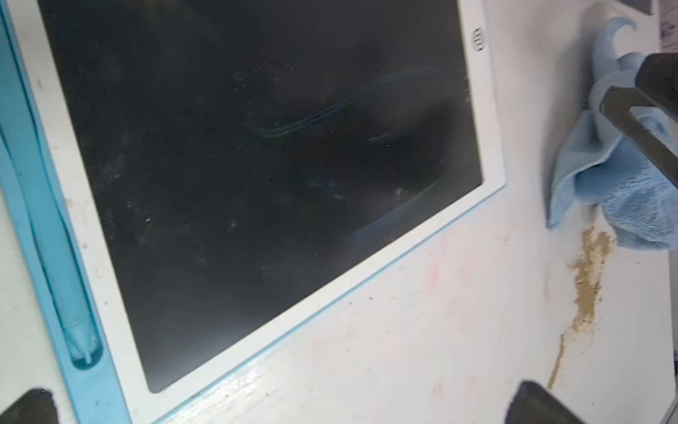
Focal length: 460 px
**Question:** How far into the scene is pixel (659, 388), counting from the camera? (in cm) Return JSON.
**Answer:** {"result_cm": 61.9}

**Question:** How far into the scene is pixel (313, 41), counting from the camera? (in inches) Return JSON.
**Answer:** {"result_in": 8.2}

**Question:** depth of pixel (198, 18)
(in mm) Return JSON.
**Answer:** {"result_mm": 167}

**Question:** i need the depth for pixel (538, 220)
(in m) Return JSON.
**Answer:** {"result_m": 0.381}

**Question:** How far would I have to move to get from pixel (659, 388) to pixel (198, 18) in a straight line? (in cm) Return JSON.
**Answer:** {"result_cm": 67.3}

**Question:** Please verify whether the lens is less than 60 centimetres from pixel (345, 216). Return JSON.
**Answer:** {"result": true}

